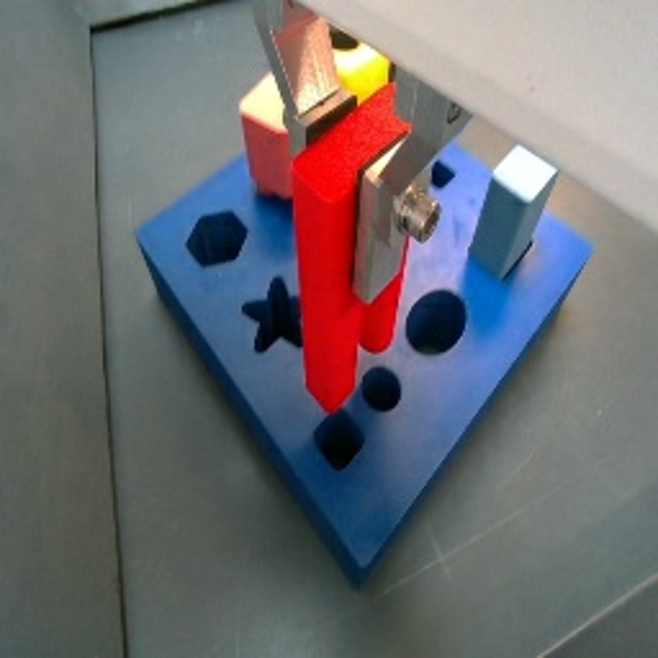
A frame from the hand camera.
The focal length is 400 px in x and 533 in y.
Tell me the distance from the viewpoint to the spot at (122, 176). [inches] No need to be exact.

15 in.

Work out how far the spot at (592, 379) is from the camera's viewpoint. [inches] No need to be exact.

11 in.

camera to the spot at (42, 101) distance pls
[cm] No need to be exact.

37 cm.

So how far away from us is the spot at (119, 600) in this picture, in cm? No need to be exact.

22 cm.

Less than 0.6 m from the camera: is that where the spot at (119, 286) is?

Yes.

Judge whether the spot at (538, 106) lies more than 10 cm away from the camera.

No.

